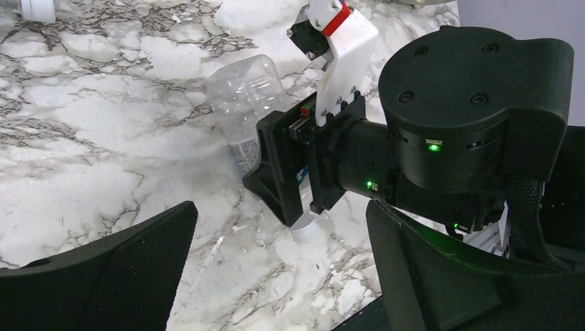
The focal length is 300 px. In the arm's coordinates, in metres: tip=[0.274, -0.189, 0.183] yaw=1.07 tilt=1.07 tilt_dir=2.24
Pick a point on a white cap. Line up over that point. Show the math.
White cap: at (33, 15)
Spot straight below the gripper: (179, 198)
Gap right in the image ≈ -0.111 m
Gap up in the image ≈ 0.127 m
Image right, in the arm's axes = (cos(yaw), sin(yaw)) = (cos(1.07), sin(1.07)) = (0.480, 0.877)
Image up, in the arm's axes = (-sin(yaw), cos(yaw)) = (-0.877, 0.480)
Move = gap right × image right + gap up × image up = -0.111 × (0.480, 0.877) + 0.127 × (-0.877, 0.480) = (-0.165, -0.036) m
Target = tip + move = (0.274, -0.189) + (-0.165, -0.036) = (0.109, -0.225) m
Length of the move = √((-0.165)² + (-0.036)²) = 0.169 m
Already lined up (within 0.02 m)? 0.169 ≥ 0.02, so no
